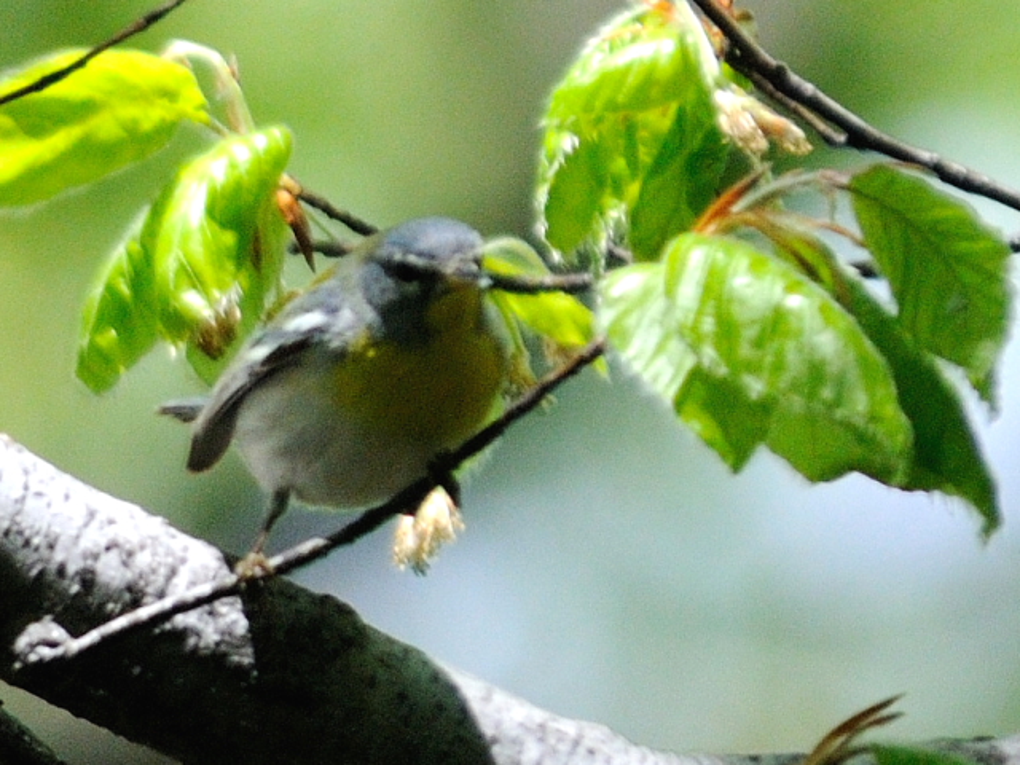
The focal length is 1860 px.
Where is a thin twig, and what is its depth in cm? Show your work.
Pixel: (319, 545)
Edges: (23, 660), (601, 354)
Apparent size = sqrt((601 - 23)^2 + (660 - 354)^2) = 654 px
True size ≈ 13.4 cm
Depth = focal length * true size / apparent size = 1860 * 13.4 / 654 = 38.1 cm
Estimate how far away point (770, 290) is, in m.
0.309
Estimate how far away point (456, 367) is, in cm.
48.3
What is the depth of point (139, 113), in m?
0.384
